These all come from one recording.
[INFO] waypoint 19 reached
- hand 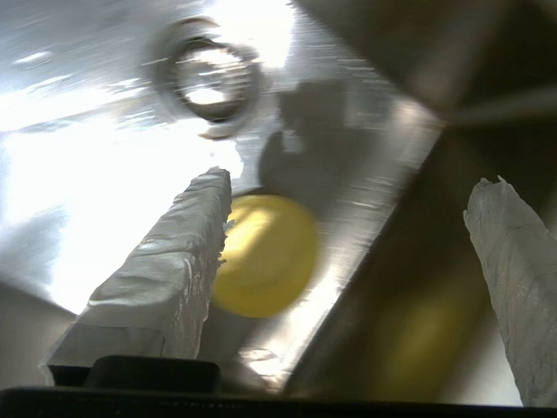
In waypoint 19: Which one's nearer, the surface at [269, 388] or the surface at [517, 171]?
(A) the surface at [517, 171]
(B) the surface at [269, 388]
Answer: A
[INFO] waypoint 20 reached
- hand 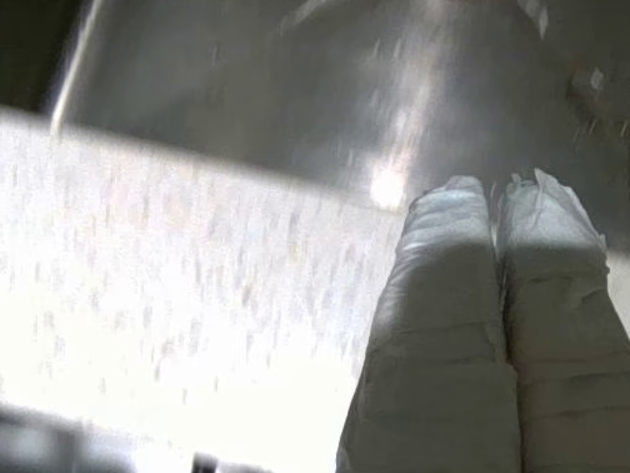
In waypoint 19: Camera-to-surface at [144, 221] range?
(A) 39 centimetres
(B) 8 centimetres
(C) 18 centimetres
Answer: A
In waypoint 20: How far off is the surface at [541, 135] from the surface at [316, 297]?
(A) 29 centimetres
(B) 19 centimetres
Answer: A
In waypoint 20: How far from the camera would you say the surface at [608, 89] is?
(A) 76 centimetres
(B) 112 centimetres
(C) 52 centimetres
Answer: C
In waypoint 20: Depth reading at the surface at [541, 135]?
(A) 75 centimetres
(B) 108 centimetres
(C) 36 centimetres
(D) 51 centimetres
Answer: D
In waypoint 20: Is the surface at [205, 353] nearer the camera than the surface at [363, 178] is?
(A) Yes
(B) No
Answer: A
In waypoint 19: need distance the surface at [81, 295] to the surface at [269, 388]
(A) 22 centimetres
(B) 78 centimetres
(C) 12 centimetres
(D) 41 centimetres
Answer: A
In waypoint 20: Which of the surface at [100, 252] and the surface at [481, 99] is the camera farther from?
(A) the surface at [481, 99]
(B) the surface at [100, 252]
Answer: A
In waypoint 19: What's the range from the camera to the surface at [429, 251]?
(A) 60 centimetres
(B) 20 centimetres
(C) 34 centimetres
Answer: C
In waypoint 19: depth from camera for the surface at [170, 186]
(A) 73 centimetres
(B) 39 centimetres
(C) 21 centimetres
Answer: B
